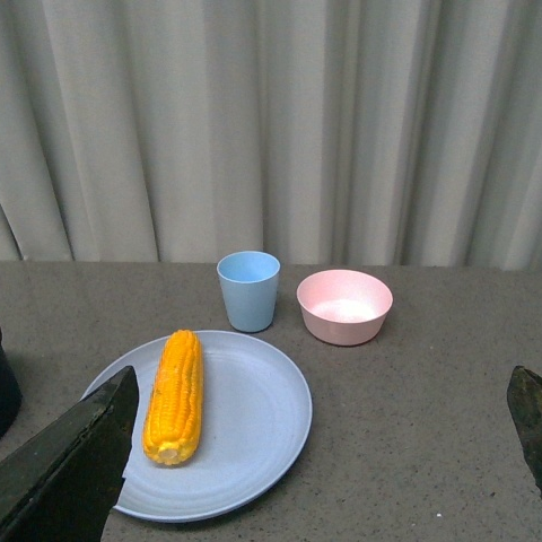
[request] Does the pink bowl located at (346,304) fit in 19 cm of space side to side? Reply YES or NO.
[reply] YES.
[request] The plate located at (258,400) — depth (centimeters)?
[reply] 46.3 cm.
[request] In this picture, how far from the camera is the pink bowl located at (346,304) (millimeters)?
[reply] Maybe 615 mm.
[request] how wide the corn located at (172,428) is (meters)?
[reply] About 0.048 m across.
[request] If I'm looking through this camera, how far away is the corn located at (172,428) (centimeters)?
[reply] Approximately 37.9 cm.
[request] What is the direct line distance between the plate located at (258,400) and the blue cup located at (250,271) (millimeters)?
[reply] I get 185 mm.
